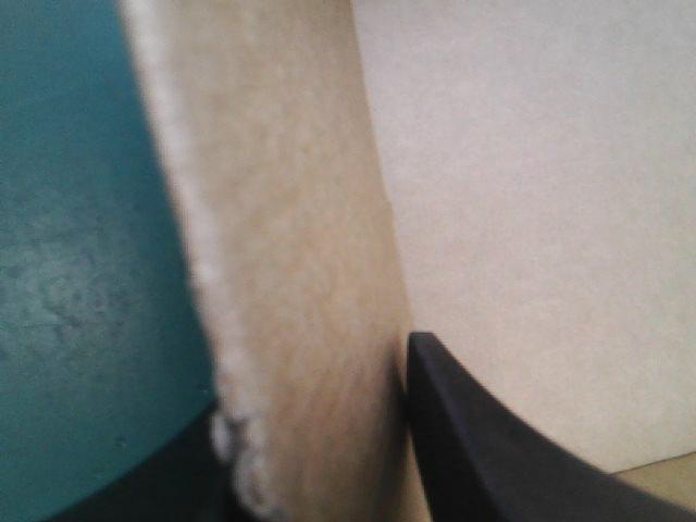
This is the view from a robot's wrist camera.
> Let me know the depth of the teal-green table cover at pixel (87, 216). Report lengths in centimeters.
About 15.2 cm
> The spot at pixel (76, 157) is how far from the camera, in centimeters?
About 14.8 cm
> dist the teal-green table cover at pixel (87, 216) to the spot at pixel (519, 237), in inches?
About 5.0 in
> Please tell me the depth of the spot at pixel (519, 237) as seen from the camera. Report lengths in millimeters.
About 164 mm
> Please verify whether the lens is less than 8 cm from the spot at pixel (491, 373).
Nope
